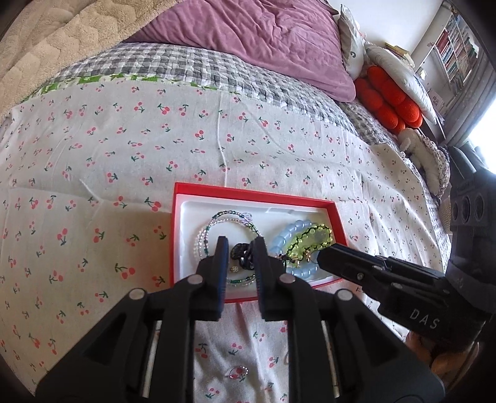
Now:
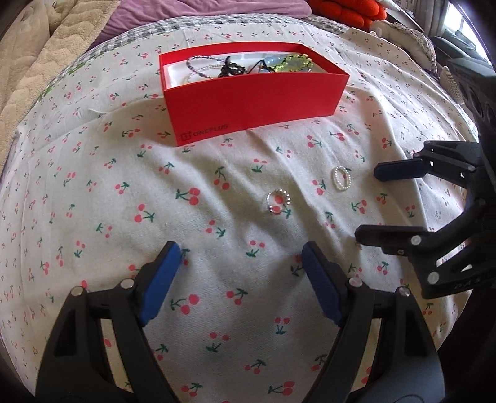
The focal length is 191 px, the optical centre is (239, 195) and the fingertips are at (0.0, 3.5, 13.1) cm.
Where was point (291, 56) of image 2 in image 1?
[316, 228]
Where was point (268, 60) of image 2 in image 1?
[292, 228]
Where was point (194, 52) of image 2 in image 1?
[220, 192]
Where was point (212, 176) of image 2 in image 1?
[195, 345]
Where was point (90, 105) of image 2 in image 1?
[83, 175]
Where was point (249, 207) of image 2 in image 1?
[217, 372]
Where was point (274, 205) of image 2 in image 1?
[234, 373]
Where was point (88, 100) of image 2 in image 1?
[83, 162]
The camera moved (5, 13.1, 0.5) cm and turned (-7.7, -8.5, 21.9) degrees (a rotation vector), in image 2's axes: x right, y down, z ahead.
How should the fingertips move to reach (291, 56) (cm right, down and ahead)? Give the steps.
In image 1: (316, 228)
Lens distortion: too large to triangulate
Depth by eye ≈ 17.0 cm
Right of the camera ≈ 5.9 cm
Down from the camera ≈ -15.8 cm
From the fingertips = (right, down, depth) - fingertips = (5.9, -15.8, 17.0) - (0.0, 3.5, 13.1) = (5.9, -19.3, 3.9) cm
Would closing now pinch that exact spot? no
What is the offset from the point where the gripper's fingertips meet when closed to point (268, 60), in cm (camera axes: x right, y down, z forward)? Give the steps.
In image 1: (292, 228)
Lens distortion: too large to triangulate
Depth by eye ≈ 16.7 cm
Right of the camera ≈ 3.1 cm
Down from the camera ≈ -14.6 cm
From the fingertips = (right, down, depth) - fingertips = (3.1, -14.6, 16.7) - (0.0, 3.5, 13.1) = (3.1, -18.1, 3.6) cm
Would closing now pinch that exact spot? no
